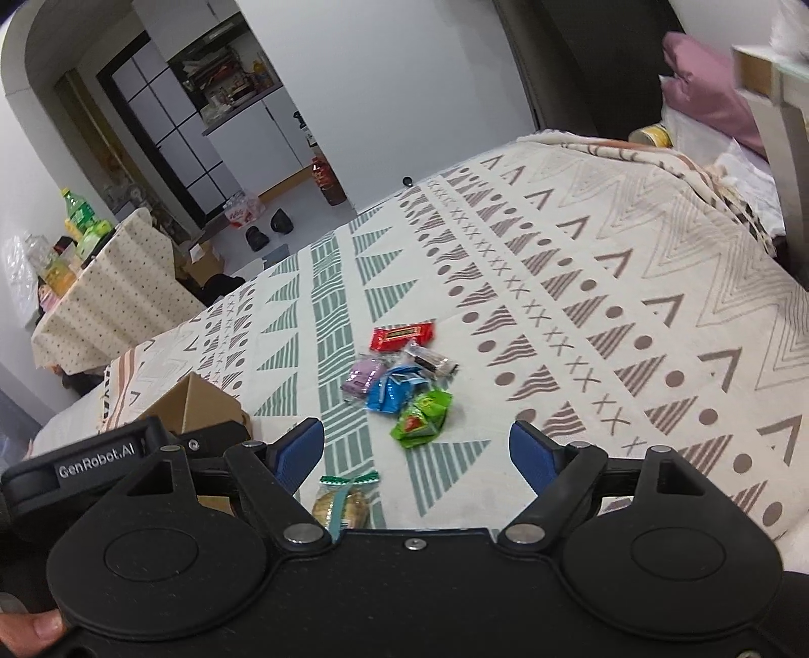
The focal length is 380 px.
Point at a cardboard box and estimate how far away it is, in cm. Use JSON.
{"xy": [195, 399], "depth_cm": 32.7}
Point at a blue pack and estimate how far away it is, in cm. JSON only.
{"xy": [391, 391], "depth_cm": 33.2}
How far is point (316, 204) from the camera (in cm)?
204.3
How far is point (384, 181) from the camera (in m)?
1.52
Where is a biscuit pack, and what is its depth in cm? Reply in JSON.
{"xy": [343, 498], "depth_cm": 28.1}
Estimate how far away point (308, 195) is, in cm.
220.9
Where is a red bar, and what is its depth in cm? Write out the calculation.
Location: (401, 335)
Endpoints: (370, 342), (434, 333)
Apparent size = sqrt((434 - 370)**2 + (342 - 333)**2) = 65 px
Actual size ~ 6.9 cm
Depth = focal length * actual size / apparent size = 380 * 6.9 / 65 = 40.3 cm
